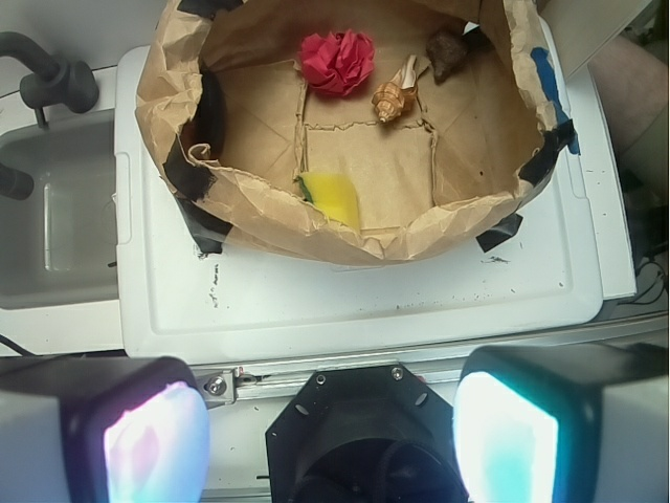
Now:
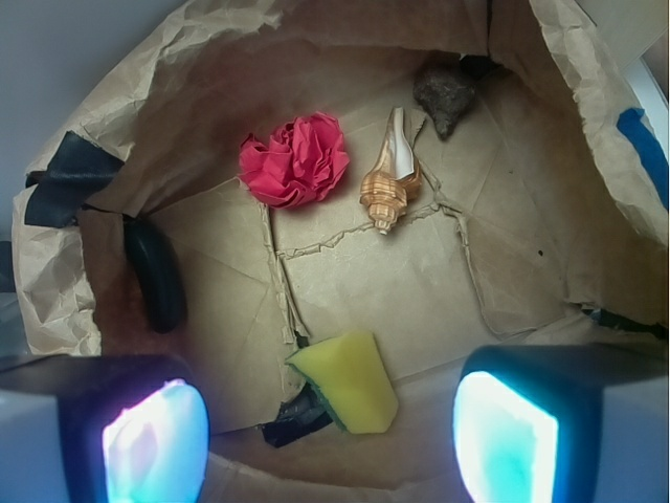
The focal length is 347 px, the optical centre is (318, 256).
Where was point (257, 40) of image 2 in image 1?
out of view
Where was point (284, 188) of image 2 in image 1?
[327, 69]
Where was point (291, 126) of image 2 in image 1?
[342, 34]
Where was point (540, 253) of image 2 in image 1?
[481, 173]
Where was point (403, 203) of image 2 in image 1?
[401, 105]
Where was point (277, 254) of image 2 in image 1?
[304, 123]
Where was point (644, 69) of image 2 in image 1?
[589, 78]
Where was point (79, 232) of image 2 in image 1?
[210, 26]
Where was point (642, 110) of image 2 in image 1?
[548, 52]
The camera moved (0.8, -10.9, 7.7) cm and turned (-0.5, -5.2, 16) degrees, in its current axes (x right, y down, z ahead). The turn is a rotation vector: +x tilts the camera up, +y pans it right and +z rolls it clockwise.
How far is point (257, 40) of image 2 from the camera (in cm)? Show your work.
Same point in image 1: out of view, so can't triangulate
Estimated depth ≈ 16.9 cm
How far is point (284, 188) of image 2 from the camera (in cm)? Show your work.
Same point in image 1: (327, 69)
Lens distortion: small
With the camera's turn undone = (327, 69) rotated by (0.5, 5.2, -16) degrees = (306, 66)
Shift in y = 66 − 188 = -122 px
Pixels from centre = 66 − 256 = -190 px
Depth = (focal length × move down − pixels from centre × move ahead) / shift = (347 × (-10.9) − (-190) × 7.7) / (-122) = (-3782.3 − (-1463)) / (-122) = -2319.3 / (-122) = 19.0 cm
